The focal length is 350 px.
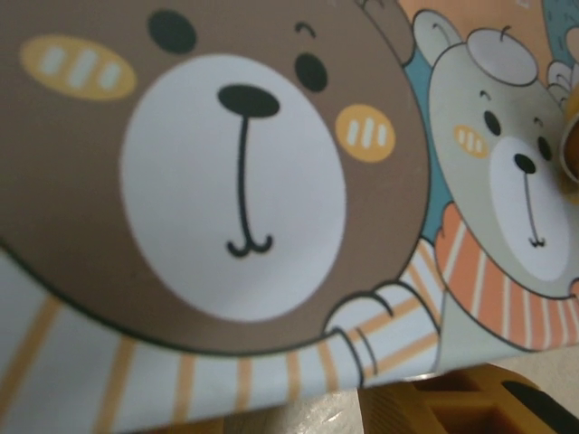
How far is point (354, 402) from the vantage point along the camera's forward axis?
11.5 centimetres

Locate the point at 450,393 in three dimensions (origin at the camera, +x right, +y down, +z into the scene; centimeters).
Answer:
(2.8, 3.0, 5.9)

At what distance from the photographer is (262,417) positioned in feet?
0.33

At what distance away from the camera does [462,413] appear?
58mm

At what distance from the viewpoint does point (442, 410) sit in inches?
2.29

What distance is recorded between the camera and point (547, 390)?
159mm

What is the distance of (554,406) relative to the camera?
0.184 feet

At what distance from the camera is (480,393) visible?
0.06 metres

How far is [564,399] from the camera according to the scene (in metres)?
0.16

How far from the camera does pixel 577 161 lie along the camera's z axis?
7.1cm
